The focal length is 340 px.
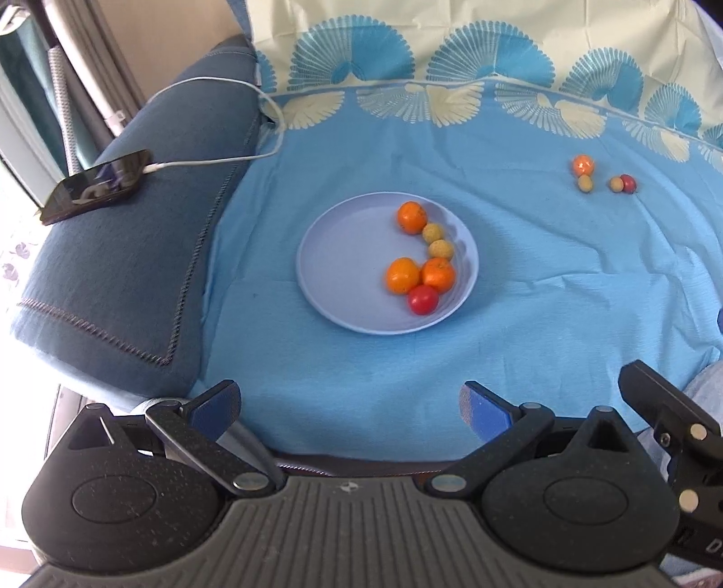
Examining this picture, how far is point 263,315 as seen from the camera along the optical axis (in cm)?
35.5

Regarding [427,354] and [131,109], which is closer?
[427,354]

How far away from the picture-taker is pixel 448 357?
0.30 metres

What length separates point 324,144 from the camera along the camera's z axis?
0.51 m

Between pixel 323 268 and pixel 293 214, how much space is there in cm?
11.1

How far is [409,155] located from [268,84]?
1.088 ft

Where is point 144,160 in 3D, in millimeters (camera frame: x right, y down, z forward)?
(-223, -153, 287)

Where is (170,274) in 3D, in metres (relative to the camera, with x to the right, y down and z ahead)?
(-0.192, -0.030, 0.318)

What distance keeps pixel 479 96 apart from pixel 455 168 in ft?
0.76

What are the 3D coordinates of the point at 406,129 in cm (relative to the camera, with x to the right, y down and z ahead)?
(8.7, -28.2, 49.3)

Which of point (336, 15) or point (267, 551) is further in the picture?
point (336, 15)

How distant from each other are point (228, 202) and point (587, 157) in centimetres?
54.9

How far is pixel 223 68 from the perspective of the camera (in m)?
0.47

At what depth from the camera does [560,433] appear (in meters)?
0.08

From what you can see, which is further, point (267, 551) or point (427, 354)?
point (427, 354)

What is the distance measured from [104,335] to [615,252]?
568 mm

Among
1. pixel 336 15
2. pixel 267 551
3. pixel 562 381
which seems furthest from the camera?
pixel 336 15

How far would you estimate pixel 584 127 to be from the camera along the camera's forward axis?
0.47 m

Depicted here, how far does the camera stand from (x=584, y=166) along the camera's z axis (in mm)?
393

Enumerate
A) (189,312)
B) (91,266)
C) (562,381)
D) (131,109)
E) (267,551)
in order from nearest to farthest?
(267,551) → (91,266) → (562,381) → (189,312) → (131,109)

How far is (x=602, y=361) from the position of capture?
0.28 metres

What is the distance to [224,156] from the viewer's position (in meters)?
0.43

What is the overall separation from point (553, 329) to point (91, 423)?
36.5cm
